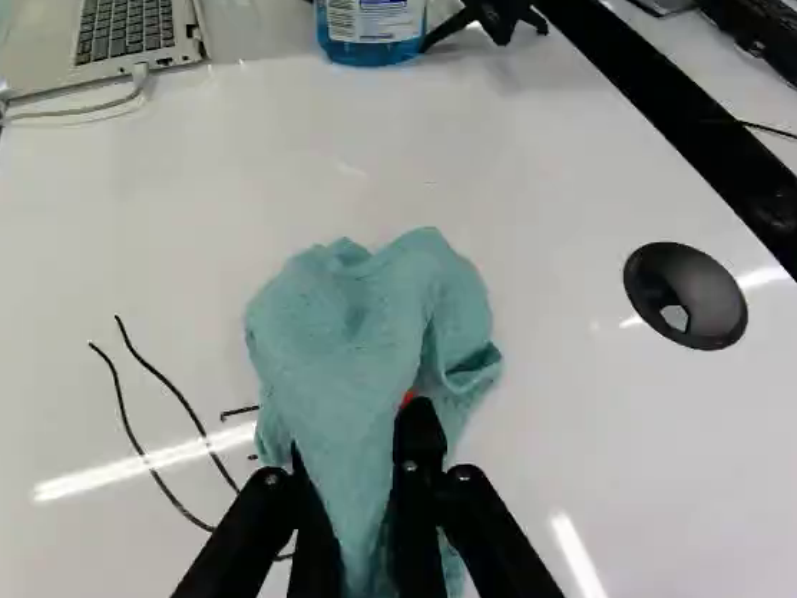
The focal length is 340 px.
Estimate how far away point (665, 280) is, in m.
0.251
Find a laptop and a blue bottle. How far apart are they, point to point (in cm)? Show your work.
Laptop: pixel (134, 17), depth ≈ 36.2 cm
Blue bottle: pixel (373, 23), depth ≈ 31.6 cm
Difference in the image plane ≈ 26.7 cm
Depth difference = 36.2 - 31.6 = 4.6 cm
Distance = sqrt(difference in the image plane^2 + depth difference^2) = sqrt(26.7^2 + 4.6^2) = 27.1 cm
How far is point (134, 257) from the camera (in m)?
0.253
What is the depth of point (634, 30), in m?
0.380
